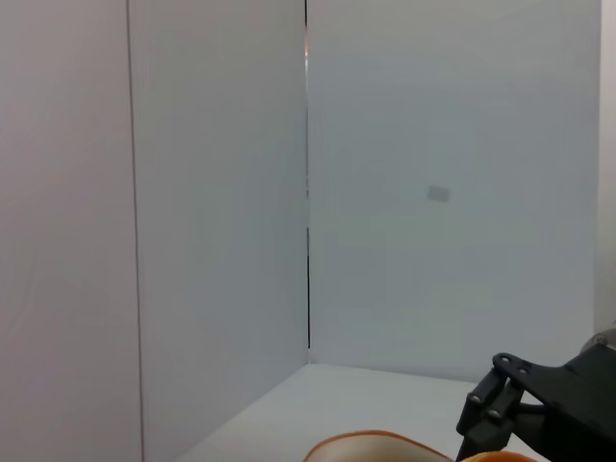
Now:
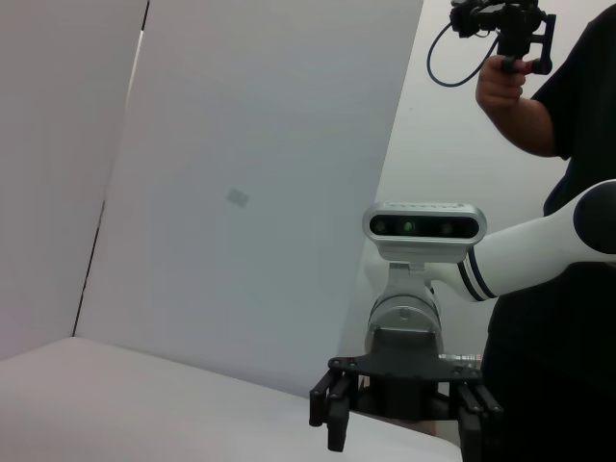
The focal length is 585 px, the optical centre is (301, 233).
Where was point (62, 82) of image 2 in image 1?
[250, 128]
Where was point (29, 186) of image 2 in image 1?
[244, 233]
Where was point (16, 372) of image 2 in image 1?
[273, 409]
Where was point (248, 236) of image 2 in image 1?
[458, 231]
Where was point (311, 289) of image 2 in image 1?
[544, 273]
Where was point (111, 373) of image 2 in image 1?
[356, 396]
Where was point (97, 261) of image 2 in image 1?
[314, 287]
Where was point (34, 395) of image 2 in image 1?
[295, 429]
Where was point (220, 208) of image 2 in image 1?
[422, 209]
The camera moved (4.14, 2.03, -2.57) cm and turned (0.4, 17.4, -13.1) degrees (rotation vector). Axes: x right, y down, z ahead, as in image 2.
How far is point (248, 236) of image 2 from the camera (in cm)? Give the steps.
Match in image 1: (458, 231)
Lens distortion: small
Without the rotation = (458, 231) rotated by (-0.4, -17.4, 13.1) degrees = (274, 250)
Disparity in x = 274 - 248 = 26 px
Pixels from centre = 274 - 301 = -27 px
Depth = (focal length * move right - pixels from centre * move ahead) / disparity = (585 * 4.14 - (-27) * (-2.57)) / 26 = (2421.9 - 69.39) / 26 = 2352.51 / 26 = 90.5 cm
